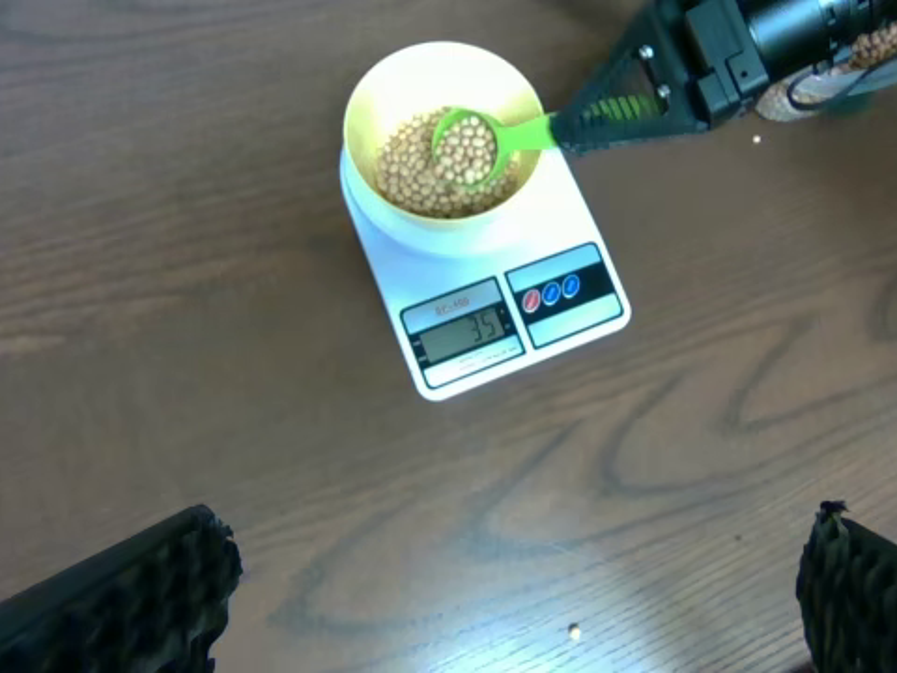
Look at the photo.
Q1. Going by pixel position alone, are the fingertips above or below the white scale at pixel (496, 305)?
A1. below

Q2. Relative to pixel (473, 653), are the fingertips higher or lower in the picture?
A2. higher

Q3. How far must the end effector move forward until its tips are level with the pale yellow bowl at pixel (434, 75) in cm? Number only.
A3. 34.2

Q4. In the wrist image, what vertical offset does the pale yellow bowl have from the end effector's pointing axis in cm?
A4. 5.2 up

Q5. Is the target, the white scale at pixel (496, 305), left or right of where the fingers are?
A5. left

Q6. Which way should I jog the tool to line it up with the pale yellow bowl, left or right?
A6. left

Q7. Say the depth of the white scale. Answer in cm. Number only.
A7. 39.8

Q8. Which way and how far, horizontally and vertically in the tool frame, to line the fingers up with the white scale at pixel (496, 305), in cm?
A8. 1.9 left, then 8.4 down

